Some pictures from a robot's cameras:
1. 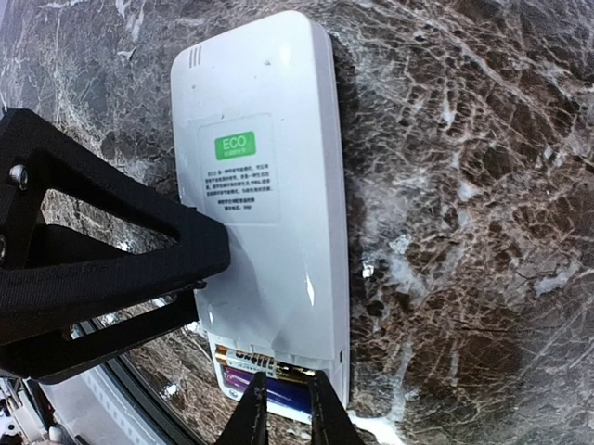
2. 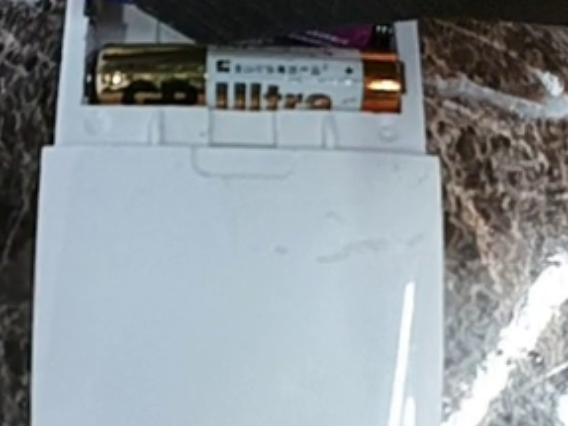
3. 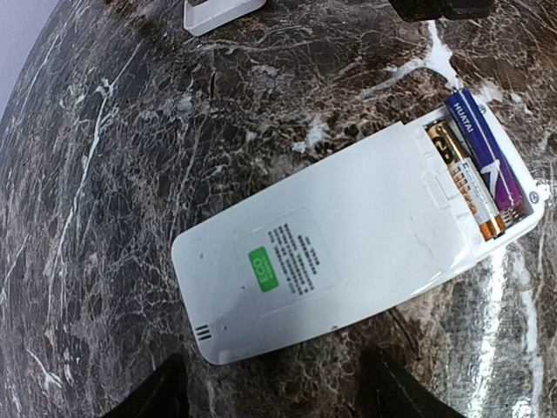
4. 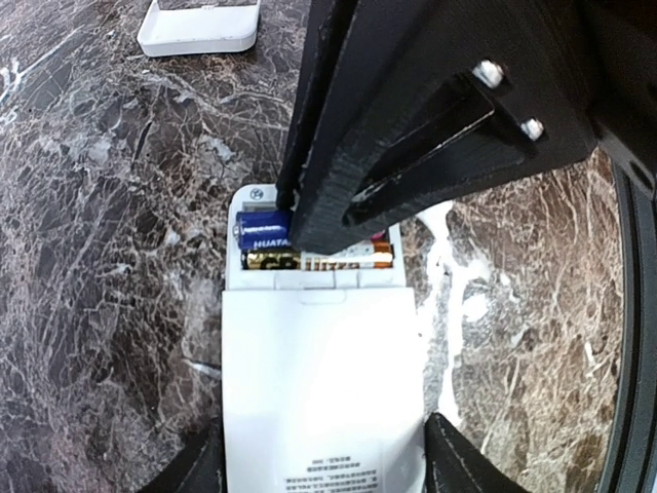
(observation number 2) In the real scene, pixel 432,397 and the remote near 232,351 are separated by 2.7 cm, point to point.
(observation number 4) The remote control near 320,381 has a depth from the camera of 8.7 cm.
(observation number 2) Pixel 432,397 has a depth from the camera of 8.6 cm.
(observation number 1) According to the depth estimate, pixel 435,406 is 9.1 cm from the camera.
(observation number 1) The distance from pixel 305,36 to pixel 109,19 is 14.5 cm.
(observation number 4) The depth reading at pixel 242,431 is 8.1 cm.
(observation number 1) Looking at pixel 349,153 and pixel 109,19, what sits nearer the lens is pixel 349,153.
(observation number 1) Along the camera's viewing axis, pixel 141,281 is 7.3 cm out.
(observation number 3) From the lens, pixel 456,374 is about 8.2 cm away.
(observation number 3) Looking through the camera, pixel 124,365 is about 13.8 cm away.
